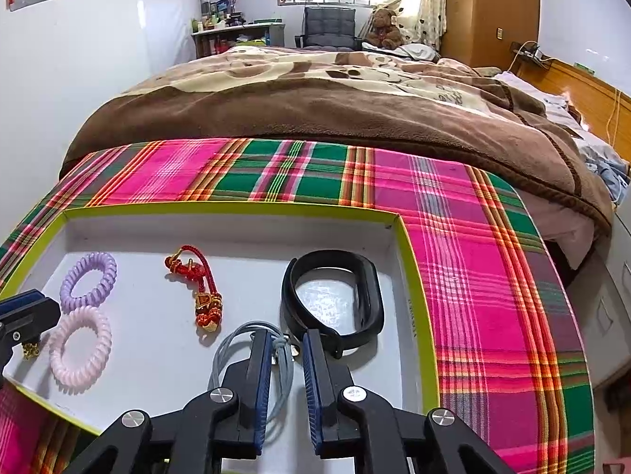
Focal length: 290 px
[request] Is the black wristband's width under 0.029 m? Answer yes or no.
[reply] no
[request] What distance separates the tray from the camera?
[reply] around 0.140 m
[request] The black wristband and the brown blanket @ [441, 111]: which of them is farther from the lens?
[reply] the brown blanket
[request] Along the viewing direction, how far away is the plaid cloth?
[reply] around 0.127 m
